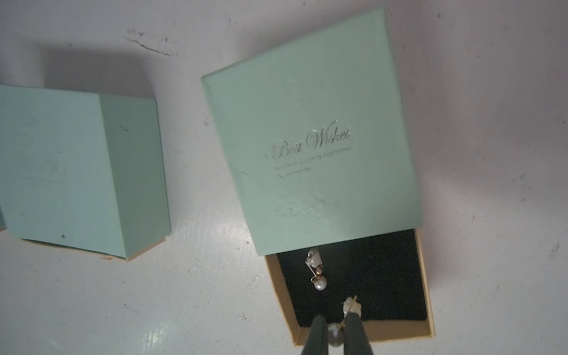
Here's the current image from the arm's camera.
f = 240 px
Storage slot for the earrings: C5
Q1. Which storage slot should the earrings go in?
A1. C5

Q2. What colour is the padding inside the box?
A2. Black

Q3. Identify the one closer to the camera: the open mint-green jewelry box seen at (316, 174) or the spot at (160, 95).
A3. open mint-green jewelry box seen at (316, 174)

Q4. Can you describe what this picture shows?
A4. A partly open mint-green gift box with pearl earrings at its open end sits on a pale surface next to another green box, with gripper tips reaching in from the bottom.

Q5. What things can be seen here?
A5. Gift boxes, a lid, pearl earrings, gripper tips and a pale surface

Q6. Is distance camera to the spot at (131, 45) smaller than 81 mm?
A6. no

